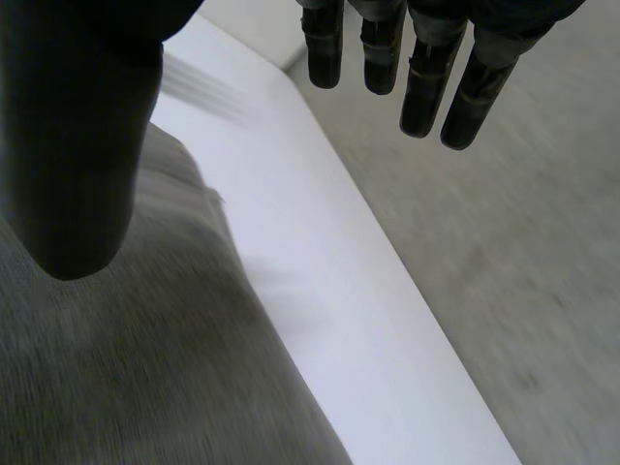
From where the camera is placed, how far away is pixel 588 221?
0.53 m

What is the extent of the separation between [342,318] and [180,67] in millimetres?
390

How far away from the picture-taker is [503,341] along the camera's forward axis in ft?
1.88

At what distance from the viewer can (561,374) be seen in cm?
52.5

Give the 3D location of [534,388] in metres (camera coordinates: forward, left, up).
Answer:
(0.542, -0.326, -0.229)

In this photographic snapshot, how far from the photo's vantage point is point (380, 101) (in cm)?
74.4

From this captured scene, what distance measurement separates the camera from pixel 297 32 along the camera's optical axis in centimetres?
82.4

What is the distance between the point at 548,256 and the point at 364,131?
39.3 centimetres

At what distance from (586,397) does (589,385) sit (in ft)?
0.06

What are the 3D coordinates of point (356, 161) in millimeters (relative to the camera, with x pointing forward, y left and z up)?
(764, -99, 136)

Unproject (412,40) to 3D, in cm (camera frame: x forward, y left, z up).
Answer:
(72.0, -20.1, 35.9)

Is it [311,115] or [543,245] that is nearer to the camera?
[543,245]

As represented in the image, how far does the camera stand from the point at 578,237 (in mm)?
531

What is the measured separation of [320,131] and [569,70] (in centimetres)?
43.4

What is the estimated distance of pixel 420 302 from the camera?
0.63 m

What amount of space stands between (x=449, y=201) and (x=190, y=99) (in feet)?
1.44

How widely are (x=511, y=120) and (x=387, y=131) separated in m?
0.21

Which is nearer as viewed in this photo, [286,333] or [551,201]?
[286,333]

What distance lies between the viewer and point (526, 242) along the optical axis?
22.39 inches

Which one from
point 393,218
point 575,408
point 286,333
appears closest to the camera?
point 286,333

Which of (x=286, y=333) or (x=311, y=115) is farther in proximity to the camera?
(x=311, y=115)

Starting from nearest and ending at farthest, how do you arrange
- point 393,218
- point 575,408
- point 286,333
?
point 286,333, point 575,408, point 393,218

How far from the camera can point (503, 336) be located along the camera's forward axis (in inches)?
22.56
